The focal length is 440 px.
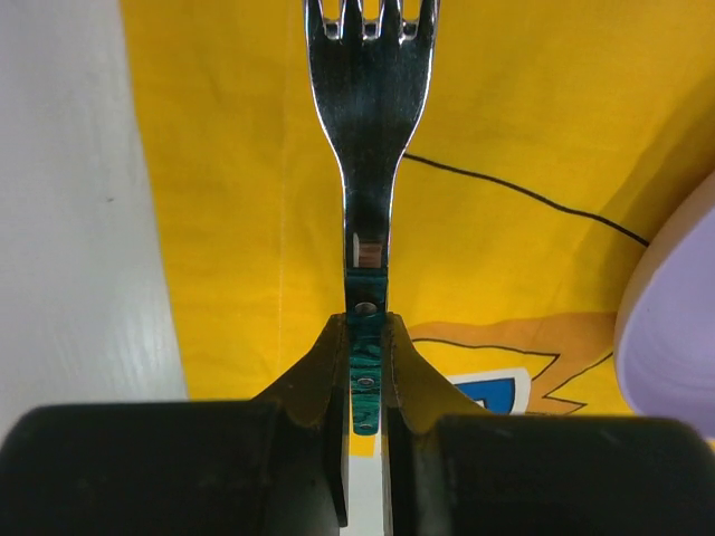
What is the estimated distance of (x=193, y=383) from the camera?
20.6 cm

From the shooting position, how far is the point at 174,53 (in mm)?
115

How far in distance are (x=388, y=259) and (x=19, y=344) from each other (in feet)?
0.565

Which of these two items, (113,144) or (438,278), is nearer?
(113,144)

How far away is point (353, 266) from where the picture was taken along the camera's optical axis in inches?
4.45

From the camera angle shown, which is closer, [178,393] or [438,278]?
[438,278]

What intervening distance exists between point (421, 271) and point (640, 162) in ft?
0.272

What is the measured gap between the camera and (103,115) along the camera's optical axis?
12.5 centimetres

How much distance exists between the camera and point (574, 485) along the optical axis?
0.099 ft

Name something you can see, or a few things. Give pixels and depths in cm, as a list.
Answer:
- fork (372,134): 9.2 cm

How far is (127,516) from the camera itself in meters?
0.029

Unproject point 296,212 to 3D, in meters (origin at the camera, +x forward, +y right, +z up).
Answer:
(0.149, -0.023, 0.019)

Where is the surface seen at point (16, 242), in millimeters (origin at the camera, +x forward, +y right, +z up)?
(152, -122, 9)

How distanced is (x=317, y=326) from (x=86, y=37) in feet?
0.406

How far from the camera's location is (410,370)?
9.4cm

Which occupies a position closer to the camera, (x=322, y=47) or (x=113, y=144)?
(x=322, y=47)

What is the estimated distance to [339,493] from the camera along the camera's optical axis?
9.0cm

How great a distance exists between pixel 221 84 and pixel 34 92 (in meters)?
0.052
